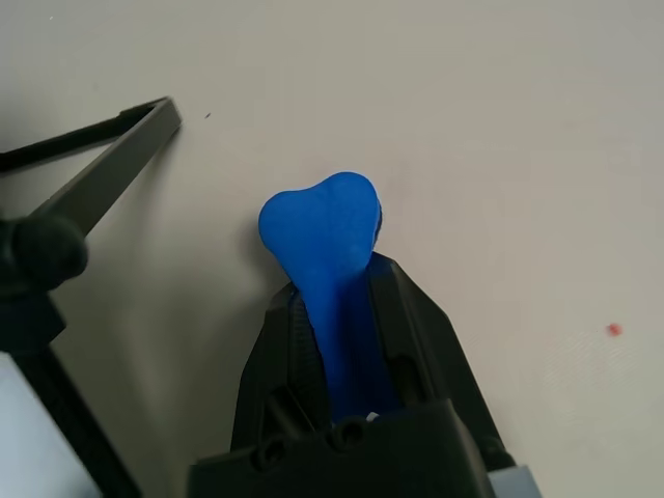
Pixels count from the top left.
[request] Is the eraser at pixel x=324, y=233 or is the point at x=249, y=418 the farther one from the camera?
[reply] the eraser at pixel x=324, y=233
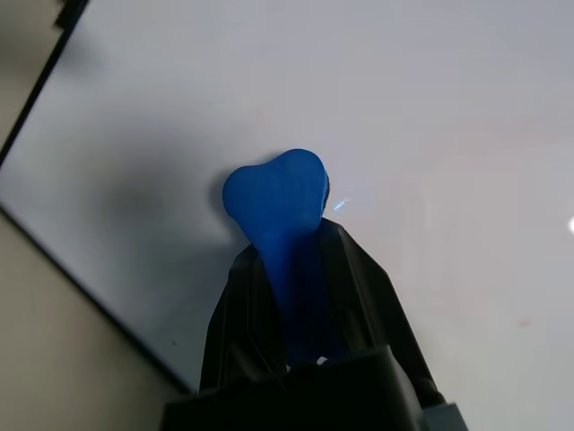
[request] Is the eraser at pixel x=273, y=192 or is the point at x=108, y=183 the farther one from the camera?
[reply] the point at x=108, y=183
